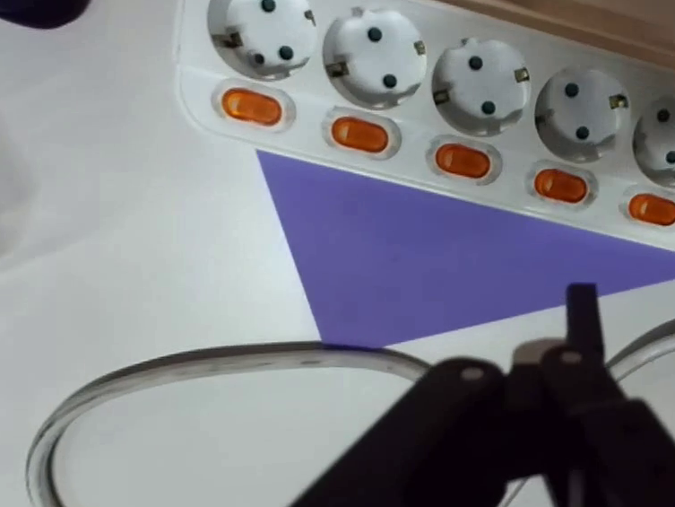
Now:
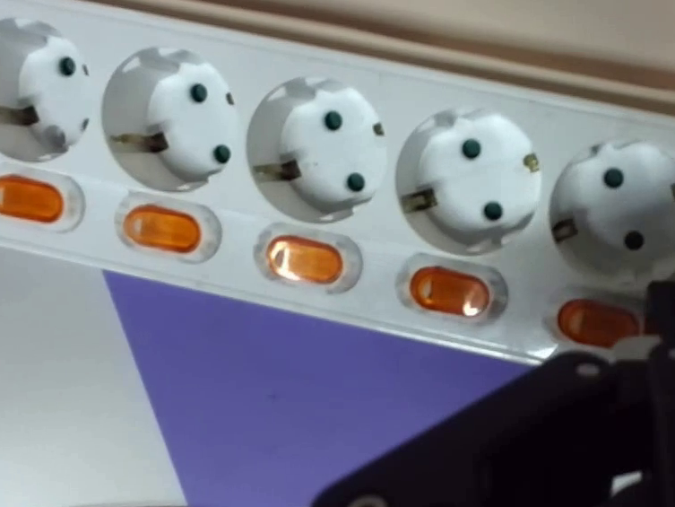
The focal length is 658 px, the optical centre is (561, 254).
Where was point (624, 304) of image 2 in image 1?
[672, 198]
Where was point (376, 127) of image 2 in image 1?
[517, 72]
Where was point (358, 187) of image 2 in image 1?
[489, 111]
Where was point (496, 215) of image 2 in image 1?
[584, 136]
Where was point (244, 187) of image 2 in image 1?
[426, 108]
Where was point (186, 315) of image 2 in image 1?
[329, 197]
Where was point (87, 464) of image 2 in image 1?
[237, 309]
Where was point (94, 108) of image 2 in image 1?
[314, 43]
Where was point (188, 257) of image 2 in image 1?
[376, 156]
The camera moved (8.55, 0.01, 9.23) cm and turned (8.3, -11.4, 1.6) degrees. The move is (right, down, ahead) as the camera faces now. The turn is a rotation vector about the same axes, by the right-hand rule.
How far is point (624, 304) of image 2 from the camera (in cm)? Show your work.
In image 1: (672, 198)
Lens distortion: small
With the camera's turn undone = (672, 198) rotated by (-8.3, 11.4, -1.6) degrees = (813, 288)
Disparity in x = 813 - 624 = 189 px
Pixels from centre = 813 - 561 = 252 px
Depth = (focal length · move right - pixels from centre · move ahead) / disparity = (658 · 8.55 - 252 · 9.23) / 189 = (5625.9 - 2325.96) / 189 = 3299.94 / 189 = 17.5 cm
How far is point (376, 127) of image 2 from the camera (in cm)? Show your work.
In image 1: (517, 72)
Lens distortion: small
With the camera's turn undone = (517, 72) rotated by (-8.3, 11.4, -1.6) degrees = (644, 170)
Disparity in x = 644 - 376 = 268 px
Pixels from centre = 644 - 561 = 83 px
Depth = (focal length · move right - pixels from centre · move ahead) / disparity = (658 · 8.55 - 83 · 9.23) / 268 = (5625.9 - 766.09) / 268 = 4859.81 / 268 = 18.1 cm
